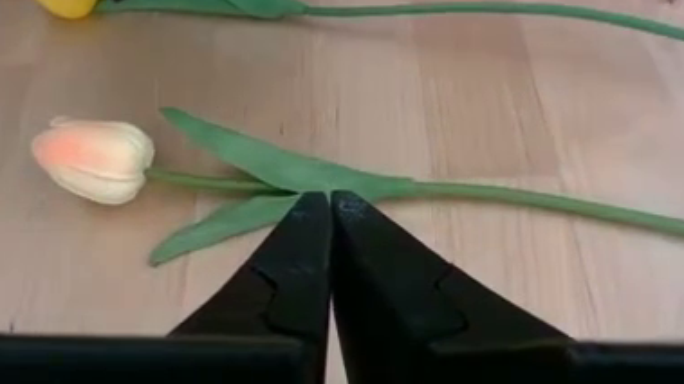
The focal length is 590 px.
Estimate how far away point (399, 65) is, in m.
0.263
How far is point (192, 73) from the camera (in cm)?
28.1
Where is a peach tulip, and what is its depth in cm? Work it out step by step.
Pixel: (94, 157)
Opposite edges: (34, 159), (151, 165)
Size in the image = sqrt((151 - 34)^2 + (165 - 159)^2) = 117 px
Real size: about 4.8 cm
Depth = focal length * real size / size in the image = 590 * 4.8 / 117 = 24.2 cm
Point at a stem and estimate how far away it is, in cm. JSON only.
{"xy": [502, 8], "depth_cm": 27.0}
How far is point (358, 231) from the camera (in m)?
0.086
